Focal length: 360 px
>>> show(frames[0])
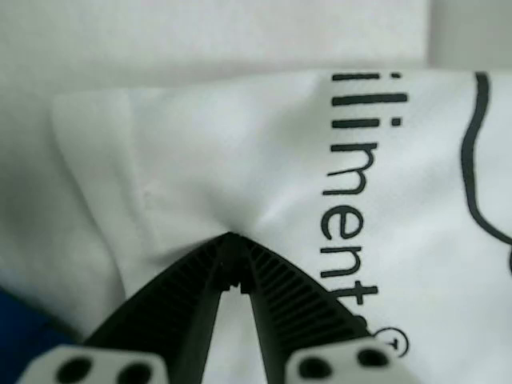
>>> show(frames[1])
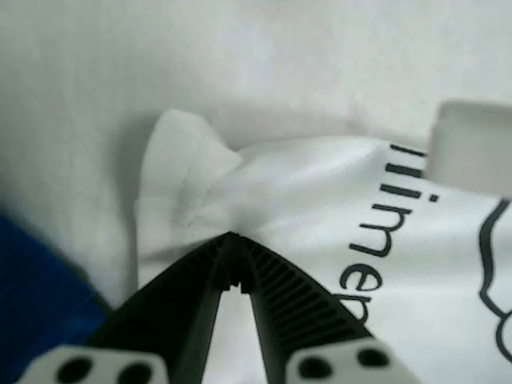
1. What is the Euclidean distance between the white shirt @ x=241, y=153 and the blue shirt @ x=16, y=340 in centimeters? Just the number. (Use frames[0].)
10.1
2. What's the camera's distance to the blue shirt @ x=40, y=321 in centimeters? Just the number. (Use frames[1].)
12.6
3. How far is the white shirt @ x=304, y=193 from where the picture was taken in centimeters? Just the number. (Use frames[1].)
13.7
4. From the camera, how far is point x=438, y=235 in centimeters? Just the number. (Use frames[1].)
15.0
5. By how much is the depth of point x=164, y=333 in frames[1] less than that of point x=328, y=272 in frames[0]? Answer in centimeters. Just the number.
7.4
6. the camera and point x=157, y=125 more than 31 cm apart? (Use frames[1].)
no
